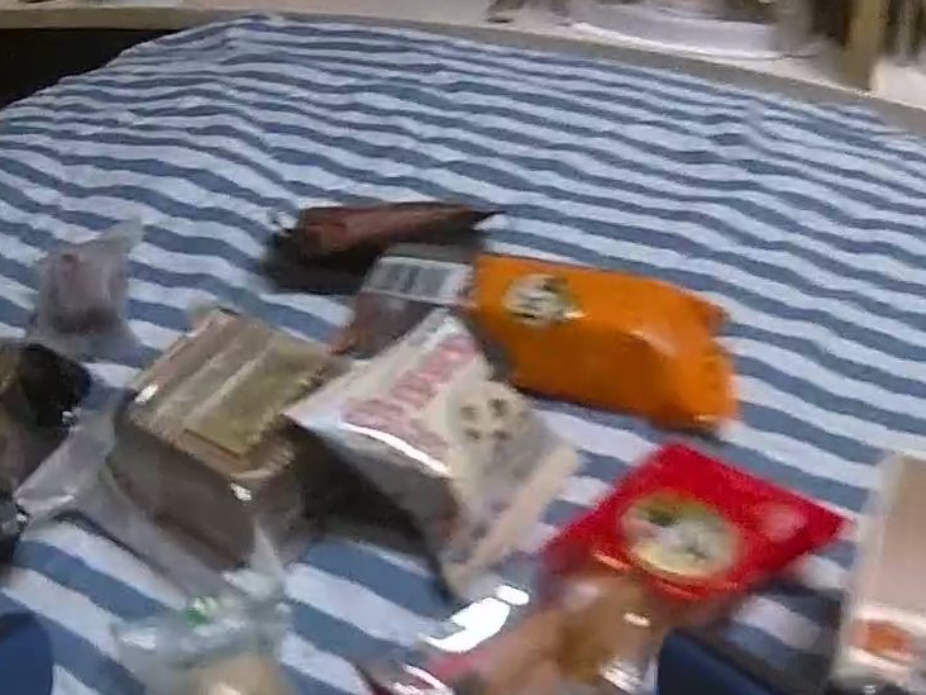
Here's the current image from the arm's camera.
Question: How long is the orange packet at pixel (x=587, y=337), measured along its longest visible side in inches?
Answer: 3.5 inches.

